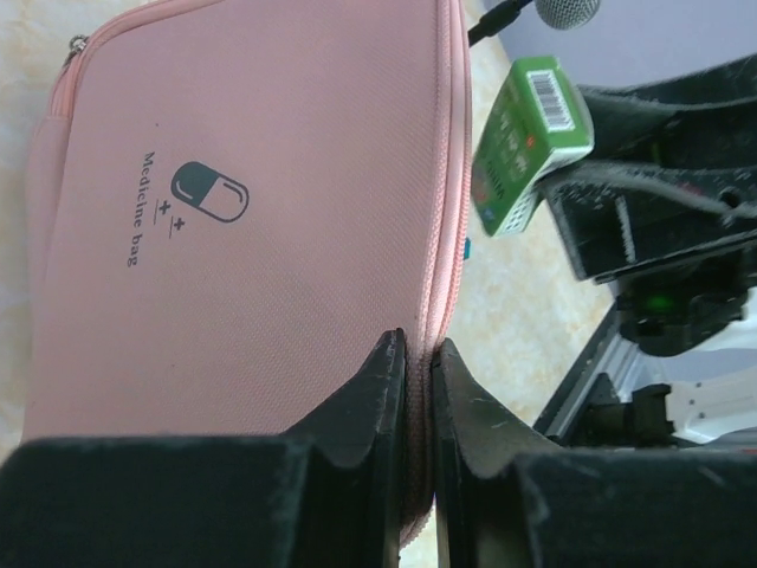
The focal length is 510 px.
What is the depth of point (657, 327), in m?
0.335
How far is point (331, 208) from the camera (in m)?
0.172
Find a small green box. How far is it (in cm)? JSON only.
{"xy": [538, 129], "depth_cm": 15.3}
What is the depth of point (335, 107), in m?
0.185
